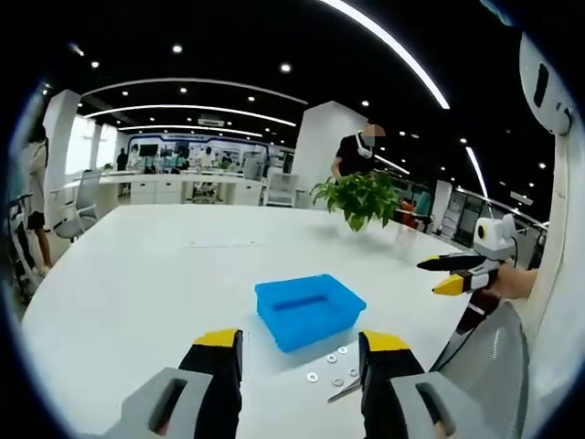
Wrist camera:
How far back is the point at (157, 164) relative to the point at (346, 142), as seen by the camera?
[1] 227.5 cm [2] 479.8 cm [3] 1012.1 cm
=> [1] 227.5 cm
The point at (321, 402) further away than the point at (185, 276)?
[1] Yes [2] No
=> [2] No
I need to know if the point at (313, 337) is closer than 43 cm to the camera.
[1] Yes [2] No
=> [1] Yes
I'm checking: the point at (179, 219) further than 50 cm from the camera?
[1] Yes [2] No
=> [1] Yes
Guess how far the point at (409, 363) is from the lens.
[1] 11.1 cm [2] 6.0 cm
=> [2] 6.0 cm
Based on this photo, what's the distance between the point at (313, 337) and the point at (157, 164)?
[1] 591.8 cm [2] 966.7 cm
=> [1] 591.8 cm
